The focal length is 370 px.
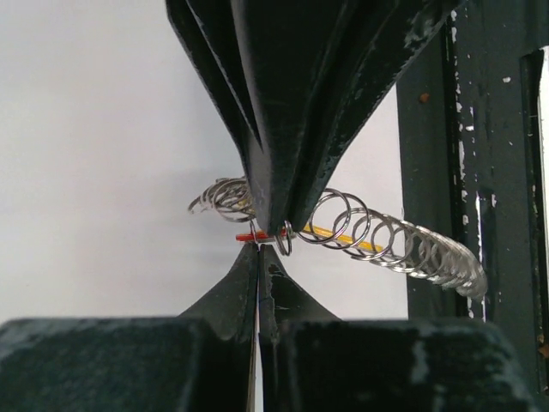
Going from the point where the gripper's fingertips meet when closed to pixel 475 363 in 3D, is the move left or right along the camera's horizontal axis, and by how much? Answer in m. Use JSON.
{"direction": "right", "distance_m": 0.024}

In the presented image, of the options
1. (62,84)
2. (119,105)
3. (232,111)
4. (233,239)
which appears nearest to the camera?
(232,111)

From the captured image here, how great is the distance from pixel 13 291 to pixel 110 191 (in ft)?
0.609

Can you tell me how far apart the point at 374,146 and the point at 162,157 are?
19.5 centimetres

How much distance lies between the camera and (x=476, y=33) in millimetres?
262

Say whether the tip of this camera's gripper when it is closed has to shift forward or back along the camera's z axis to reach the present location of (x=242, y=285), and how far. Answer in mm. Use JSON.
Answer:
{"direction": "back", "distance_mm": 52}

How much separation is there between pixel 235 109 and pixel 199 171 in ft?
0.762

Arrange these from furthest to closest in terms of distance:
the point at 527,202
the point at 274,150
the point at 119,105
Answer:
the point at 119,105 > the point at 527,202 > the point at 274,150

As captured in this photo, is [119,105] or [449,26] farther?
[119,105]

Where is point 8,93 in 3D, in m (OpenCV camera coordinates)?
(-0.312, -0.131, 0.420)

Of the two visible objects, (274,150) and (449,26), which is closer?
(274,150)

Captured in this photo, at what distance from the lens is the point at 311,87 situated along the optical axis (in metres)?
0.074

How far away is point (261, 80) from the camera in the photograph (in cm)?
6.9

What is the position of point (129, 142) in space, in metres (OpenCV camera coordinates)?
(-0.144, -0.063, 0.364)

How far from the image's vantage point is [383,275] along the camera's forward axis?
28.7 cm

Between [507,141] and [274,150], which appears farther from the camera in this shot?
[507,141]

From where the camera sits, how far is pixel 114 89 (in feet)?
1.212

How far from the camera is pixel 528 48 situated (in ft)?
0.826

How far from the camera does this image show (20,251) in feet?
1.364

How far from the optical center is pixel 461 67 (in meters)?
0.266

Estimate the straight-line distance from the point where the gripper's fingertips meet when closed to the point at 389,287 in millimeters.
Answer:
171

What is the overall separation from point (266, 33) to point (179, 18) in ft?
0.186

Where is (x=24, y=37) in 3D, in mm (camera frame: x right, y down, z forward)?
(-286, -192, 411)

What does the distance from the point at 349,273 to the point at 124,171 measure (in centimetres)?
23.8

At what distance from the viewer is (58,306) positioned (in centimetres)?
39.6

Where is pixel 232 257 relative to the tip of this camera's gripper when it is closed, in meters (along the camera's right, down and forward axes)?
(-0.031, 0.027, 0.179)

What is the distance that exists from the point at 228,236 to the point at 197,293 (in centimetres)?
6.2
